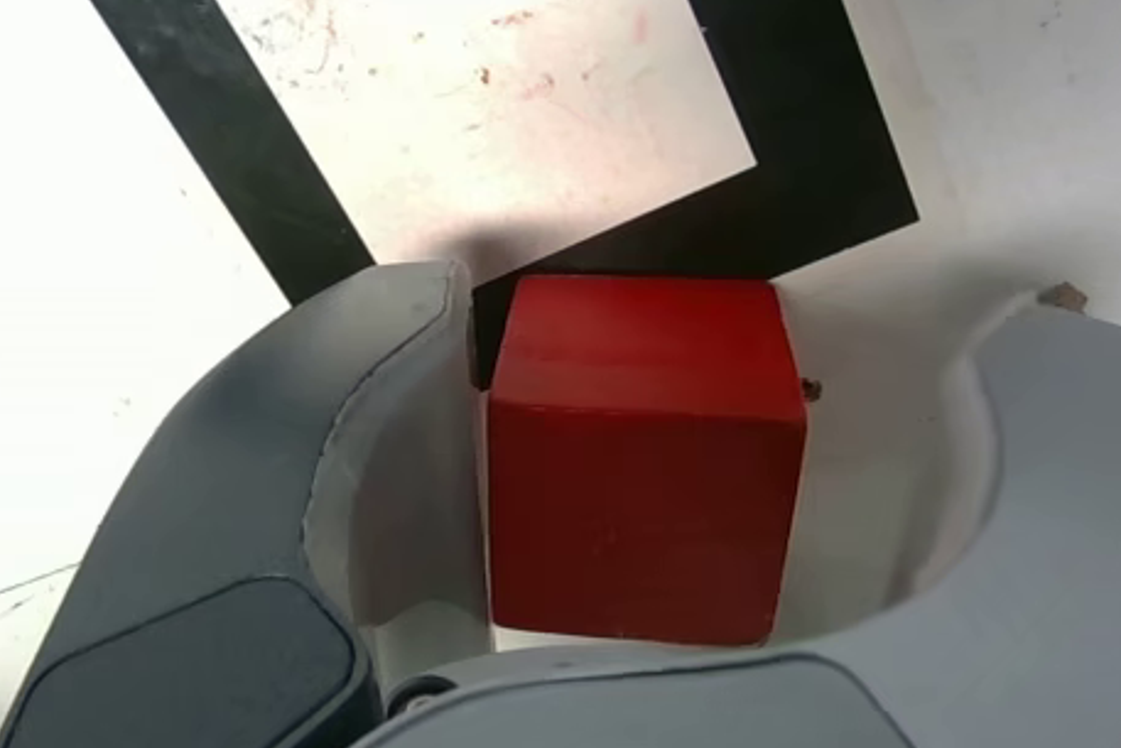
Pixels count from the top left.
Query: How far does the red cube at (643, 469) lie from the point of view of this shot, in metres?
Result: 0.121 metres
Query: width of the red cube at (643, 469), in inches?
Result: 1.5 inches
